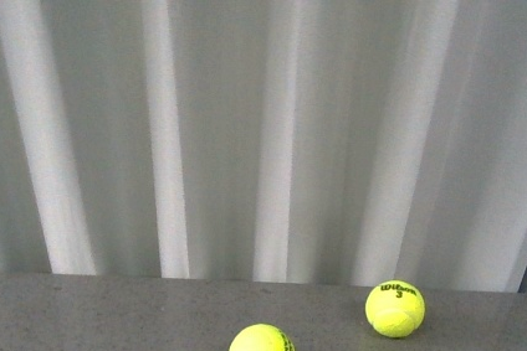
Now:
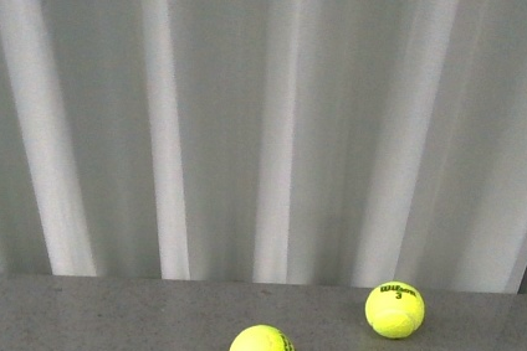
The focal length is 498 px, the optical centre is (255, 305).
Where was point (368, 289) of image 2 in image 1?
[368, 288]
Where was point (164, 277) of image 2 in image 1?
[164, 275]
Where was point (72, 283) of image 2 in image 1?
[72, 281]
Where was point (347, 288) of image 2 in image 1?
[347, 287]
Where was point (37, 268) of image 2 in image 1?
[37, 267]
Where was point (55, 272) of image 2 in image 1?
[54, 270]
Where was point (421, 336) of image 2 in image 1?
[422, 335]
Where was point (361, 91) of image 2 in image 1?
[361, 89]
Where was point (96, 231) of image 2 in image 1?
[95, 230]
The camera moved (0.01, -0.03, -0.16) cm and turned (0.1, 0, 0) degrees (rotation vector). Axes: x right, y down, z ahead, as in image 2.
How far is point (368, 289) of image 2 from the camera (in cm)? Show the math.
Same point in image 1: (368, 288)
Lens distortion: small
With the camera's turn undone = (368, 288) rotated by (-0.1, 0, 0) degrees = (368, 289)
Parallax in x = 368 − 368 = 0 px, too small to triangulate
Depth by eye ≈ 70.8 cm
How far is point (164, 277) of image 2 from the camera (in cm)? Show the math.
Same point in image 1: (164, 275)
Lens distortion: small
With the camera's turn undone = (164, 275) rotated by (-0.1, 0, 0) degrees = (164, 276)
Parallax in y = 276 − 277 = -1 px, too small to triangulate
Depth by eye ≈ 70.6 cm
